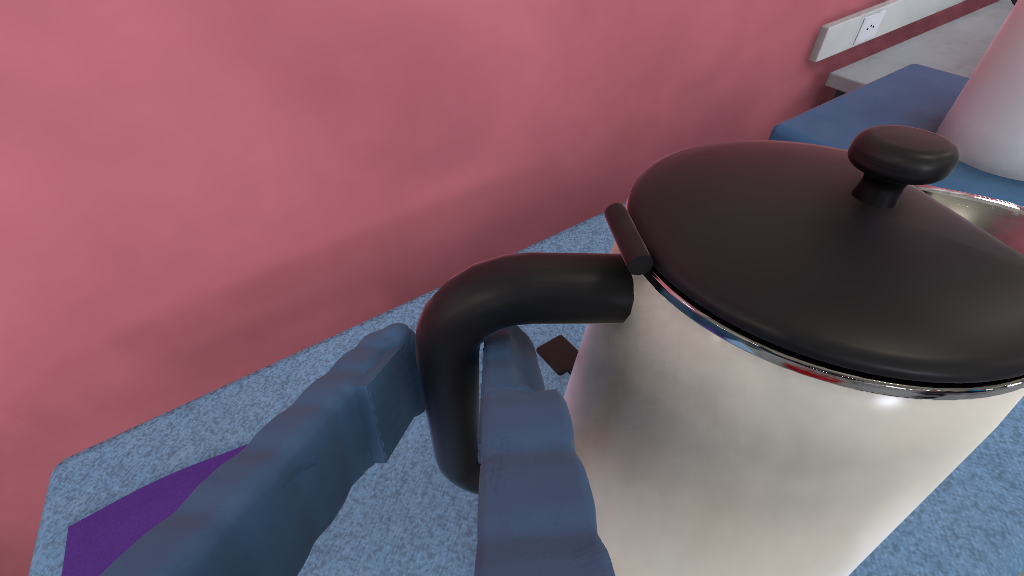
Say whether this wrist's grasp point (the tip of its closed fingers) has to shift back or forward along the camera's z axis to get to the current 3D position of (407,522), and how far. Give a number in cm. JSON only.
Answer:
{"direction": "forward", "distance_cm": 16.3}

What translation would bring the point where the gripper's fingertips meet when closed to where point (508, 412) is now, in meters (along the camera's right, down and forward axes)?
(0.009, 0.005, -0.085)

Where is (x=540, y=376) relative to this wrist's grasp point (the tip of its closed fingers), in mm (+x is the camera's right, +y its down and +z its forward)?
(20, 5, -40)

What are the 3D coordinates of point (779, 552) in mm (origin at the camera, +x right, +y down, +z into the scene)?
(88, 87, 140)

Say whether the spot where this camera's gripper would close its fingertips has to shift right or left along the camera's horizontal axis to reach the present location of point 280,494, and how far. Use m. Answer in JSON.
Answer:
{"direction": "left", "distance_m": 0.047}

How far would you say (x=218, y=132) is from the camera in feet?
1.645

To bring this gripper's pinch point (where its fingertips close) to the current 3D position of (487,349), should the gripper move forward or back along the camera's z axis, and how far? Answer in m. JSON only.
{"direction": "back", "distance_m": 0.044}

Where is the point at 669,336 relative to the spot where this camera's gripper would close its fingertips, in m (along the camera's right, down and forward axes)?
(0.055, -0.012, -0.069)

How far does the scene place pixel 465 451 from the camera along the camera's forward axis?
0.192m

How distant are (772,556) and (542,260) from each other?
0.409 ft

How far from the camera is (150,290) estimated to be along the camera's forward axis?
575 millimetres

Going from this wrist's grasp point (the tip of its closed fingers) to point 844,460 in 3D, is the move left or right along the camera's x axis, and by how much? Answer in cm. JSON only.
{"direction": "right", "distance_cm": 9.5}

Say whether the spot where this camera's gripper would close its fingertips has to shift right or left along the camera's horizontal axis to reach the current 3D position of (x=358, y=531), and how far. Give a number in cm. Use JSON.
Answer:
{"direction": "left", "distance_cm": 11.7}

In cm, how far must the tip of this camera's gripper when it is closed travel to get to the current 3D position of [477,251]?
64.2

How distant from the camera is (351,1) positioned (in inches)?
19.09

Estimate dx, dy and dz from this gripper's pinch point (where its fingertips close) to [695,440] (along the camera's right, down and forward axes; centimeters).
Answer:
(6.5, 2.0, -6.3)

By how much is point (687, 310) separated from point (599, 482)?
0.331ft

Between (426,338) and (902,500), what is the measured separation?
0.487ft

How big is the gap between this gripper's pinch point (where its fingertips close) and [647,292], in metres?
0.085

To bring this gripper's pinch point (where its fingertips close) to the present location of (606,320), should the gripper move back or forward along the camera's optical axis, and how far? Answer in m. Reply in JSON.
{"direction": "back", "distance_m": 0.052}
